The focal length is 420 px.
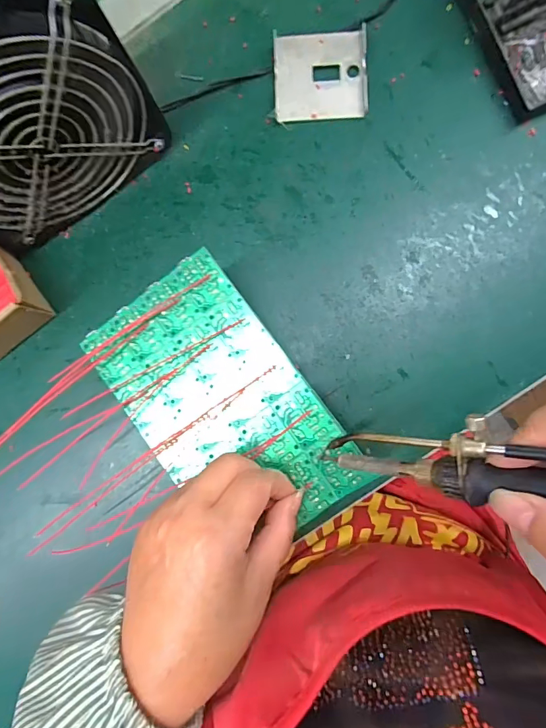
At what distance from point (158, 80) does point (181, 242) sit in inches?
5.31

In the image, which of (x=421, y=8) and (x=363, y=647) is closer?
(x=363, y=647)

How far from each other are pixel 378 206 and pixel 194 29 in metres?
0.211

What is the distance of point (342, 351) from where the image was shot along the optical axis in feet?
1.031

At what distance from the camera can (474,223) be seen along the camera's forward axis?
1.022ft

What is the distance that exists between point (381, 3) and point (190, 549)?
40.7 cm

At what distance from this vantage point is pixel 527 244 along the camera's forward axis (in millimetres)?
307

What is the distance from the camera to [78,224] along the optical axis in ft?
1.109

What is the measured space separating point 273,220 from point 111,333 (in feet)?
0.485

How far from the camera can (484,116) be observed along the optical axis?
315mm

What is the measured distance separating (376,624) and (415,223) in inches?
10.33

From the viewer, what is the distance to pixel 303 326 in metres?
0.316

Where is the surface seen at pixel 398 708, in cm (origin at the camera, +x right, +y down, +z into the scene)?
(5.9, 16.1, 19.6)

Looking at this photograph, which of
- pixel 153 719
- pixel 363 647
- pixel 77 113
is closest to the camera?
pixel 153 719

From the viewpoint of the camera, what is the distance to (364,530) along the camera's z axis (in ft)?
1.094

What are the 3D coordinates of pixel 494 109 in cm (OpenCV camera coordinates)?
(16.6, -19.1, 31.4)

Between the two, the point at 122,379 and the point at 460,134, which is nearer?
the point at 122,379

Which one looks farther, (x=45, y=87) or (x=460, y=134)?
(x=460, y=134)

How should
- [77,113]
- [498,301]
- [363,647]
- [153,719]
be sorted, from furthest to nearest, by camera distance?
[498,301]
[77,113]
[363,647]
[153,719]

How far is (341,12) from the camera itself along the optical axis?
1.077ft

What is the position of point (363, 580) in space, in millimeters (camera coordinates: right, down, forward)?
(52, 126, 244)

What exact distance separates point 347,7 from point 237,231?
19.6 centimetres

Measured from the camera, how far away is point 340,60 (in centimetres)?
32.2
